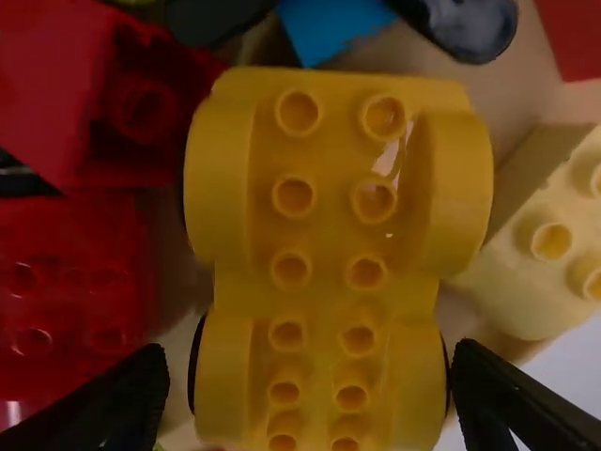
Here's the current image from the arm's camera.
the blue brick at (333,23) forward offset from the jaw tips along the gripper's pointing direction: 0.8 cm
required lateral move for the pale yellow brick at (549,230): right
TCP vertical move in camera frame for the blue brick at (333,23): up
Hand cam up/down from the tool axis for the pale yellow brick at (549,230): up
